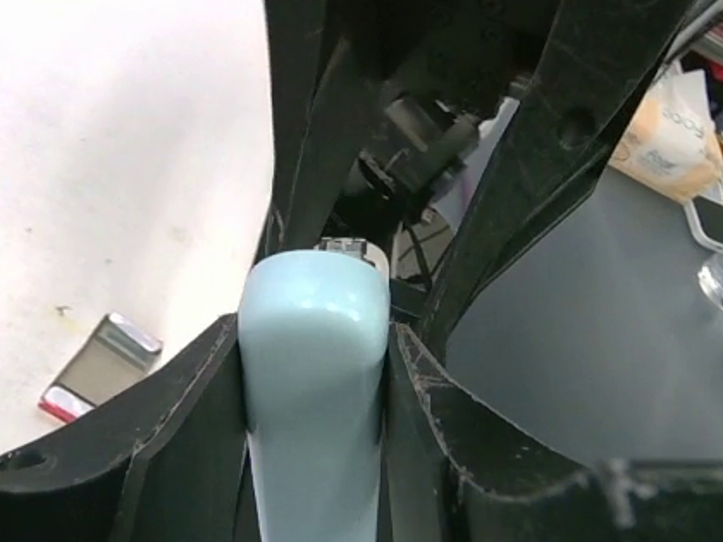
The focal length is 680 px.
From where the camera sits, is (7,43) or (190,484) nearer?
(190,484)

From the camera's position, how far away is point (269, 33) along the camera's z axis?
16.5cm

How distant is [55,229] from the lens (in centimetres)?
43.5

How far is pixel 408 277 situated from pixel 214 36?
0.277m

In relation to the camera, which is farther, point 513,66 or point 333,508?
point 513,66

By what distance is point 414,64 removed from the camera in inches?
7.94

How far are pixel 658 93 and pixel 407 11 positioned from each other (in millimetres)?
659

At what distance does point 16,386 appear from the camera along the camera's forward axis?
37.6 cm

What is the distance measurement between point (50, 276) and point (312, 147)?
0.303 m

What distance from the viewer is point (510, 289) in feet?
1.997

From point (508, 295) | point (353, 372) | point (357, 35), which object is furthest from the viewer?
point (508, 295)

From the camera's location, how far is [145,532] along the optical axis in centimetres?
7.2

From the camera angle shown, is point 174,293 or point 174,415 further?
point 174,293

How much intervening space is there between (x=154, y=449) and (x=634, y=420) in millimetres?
592

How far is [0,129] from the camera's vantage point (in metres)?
0.451

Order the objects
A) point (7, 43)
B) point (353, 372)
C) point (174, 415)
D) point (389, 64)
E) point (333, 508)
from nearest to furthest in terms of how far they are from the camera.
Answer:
point (174, 415), point (353, 372), point (333, 508), point (389, 64), point (7, 43)

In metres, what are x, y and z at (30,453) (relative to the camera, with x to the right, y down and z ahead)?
(-0.038, 0.021, 0.076)

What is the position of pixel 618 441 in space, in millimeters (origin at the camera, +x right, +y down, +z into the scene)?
(216, 143, 577)

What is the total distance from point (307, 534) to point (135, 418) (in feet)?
0.273

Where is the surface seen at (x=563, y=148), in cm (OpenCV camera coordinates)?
(4.4, -2.7, 15.0)

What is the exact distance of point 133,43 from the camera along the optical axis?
547 mm

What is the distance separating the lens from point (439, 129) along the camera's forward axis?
441 millimetres

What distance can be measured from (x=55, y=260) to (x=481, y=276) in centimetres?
33.8
